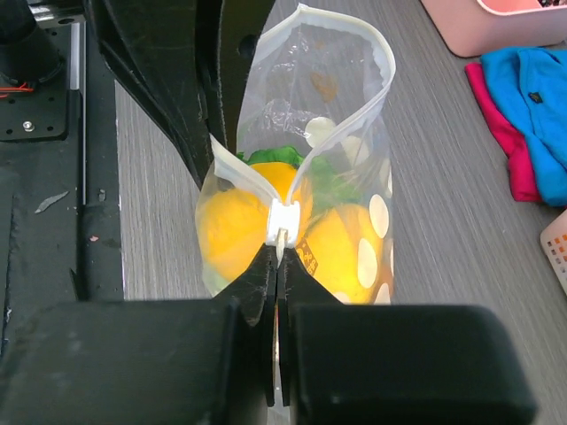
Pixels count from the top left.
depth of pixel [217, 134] Pixel [217, 134] sits about 14.3 centimetres away.
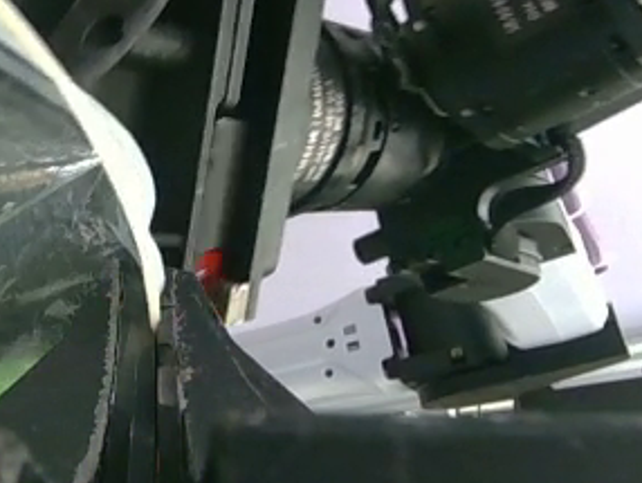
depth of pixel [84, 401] Pixel [84, 401] sits about 8.5 centimetres away.
